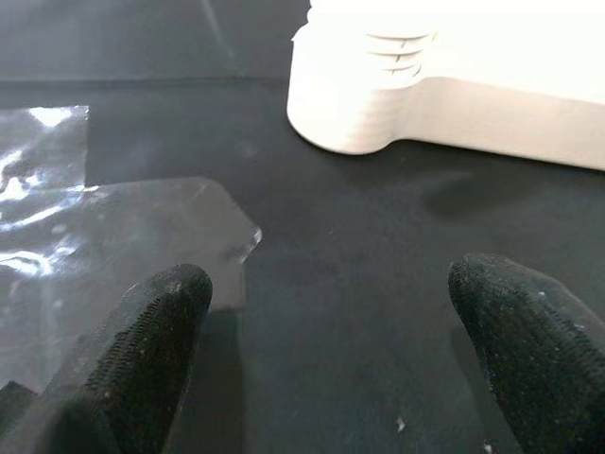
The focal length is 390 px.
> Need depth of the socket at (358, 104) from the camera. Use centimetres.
15.2
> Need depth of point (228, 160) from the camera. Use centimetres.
16.3
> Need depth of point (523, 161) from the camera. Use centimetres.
19.5
